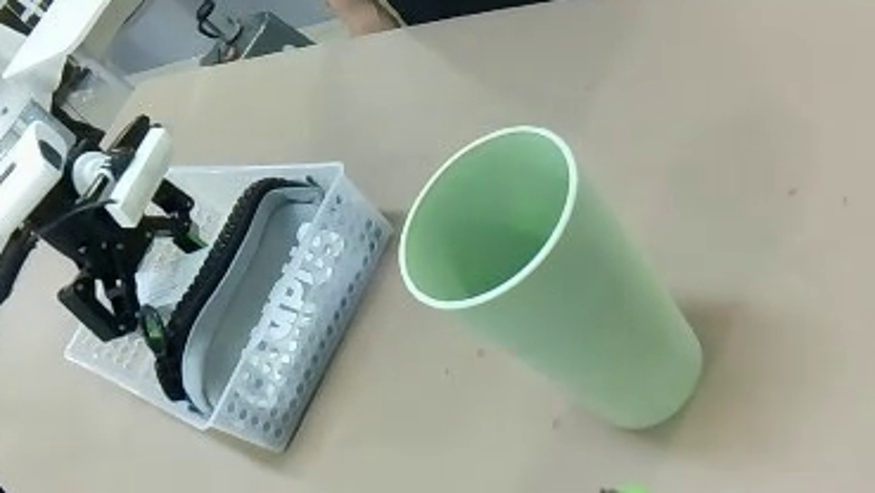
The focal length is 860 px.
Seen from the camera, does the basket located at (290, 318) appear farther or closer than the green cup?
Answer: farther
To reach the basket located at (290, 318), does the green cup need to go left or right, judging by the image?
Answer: left
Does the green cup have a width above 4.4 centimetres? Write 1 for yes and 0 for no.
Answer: 1
